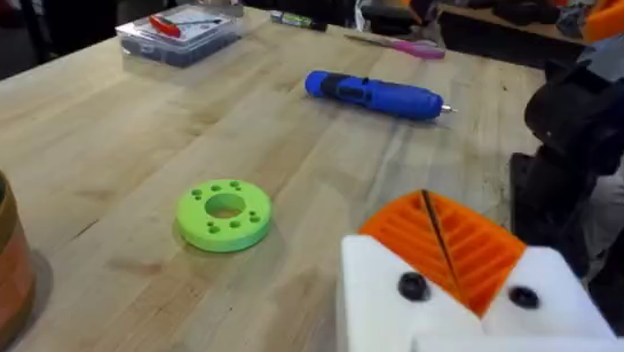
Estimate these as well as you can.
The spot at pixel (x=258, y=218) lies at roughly 38.8 cm from the camera.
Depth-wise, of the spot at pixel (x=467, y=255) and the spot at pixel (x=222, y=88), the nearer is the spot at pixel (x=467, y=255).
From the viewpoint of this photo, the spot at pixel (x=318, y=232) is 40.8 cm away.
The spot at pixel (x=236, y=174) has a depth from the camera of 47.0 cm.
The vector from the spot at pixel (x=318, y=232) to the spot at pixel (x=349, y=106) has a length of 28.3 cm.
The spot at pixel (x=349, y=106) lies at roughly 63.5 cm from the camera.
